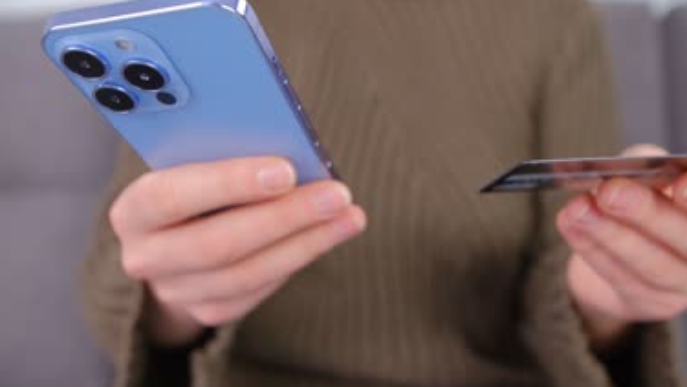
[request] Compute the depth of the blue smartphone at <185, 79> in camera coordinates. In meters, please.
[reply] 0.244 meters
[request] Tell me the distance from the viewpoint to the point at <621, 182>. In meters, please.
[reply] 0.269 meters
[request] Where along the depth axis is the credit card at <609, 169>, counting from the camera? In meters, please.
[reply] 0.255 meters
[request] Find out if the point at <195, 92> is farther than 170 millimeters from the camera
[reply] yes
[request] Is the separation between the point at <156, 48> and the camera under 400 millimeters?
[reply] yes
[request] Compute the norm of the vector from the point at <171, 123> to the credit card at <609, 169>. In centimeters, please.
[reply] 14.9 centimeters
